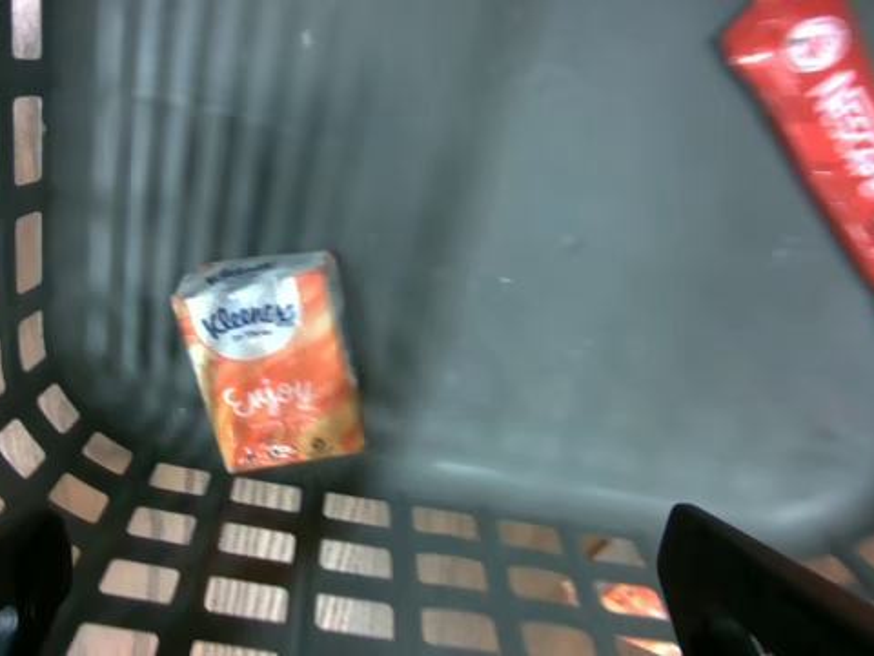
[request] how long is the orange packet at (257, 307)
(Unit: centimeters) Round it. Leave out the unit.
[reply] 8
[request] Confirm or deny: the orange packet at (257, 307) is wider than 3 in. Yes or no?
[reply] No.
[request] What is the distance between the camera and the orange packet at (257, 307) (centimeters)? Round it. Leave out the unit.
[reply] 19
